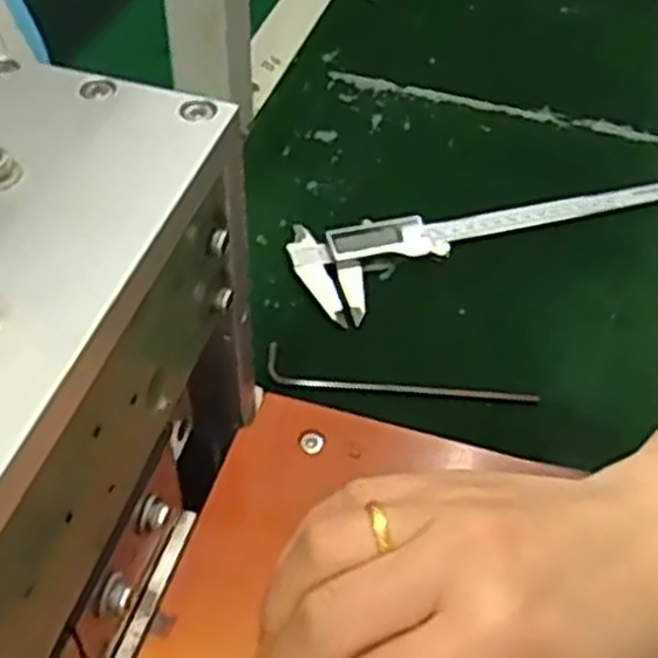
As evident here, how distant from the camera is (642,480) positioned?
0.934 feet

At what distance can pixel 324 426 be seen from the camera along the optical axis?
0.338 meters

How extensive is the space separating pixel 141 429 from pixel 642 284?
0.386 m

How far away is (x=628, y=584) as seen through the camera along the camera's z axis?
255 millimetres

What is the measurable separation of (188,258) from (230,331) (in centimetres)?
5.2

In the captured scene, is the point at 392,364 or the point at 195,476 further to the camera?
the point at 392,364

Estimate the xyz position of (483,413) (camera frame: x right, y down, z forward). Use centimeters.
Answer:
(8.2, 4.4, 47.9)

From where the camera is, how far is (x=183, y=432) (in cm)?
31.7

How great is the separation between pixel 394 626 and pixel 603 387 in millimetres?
284

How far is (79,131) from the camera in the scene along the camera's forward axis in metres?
0.237

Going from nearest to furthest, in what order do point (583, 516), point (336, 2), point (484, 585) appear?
point (484, 585), point (583, 516), point (336, 2)

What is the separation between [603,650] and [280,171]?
1.343 ft

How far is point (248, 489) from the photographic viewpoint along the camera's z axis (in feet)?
1.069

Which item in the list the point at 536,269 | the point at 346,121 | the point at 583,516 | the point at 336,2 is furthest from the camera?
the point at 336,2

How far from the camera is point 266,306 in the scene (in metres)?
0.521

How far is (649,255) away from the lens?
56.0 centimetres

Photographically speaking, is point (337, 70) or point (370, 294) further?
point (337, 70)

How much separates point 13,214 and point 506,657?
16.2 centimetres

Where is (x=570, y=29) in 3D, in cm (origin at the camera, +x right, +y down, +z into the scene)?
(21.0, -25.9, 75.2)

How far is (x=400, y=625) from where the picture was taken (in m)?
0.242

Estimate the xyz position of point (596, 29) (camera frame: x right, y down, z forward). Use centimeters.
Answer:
(23.3, -25.9, 75.3)

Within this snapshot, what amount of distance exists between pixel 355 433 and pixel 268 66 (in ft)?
1.359
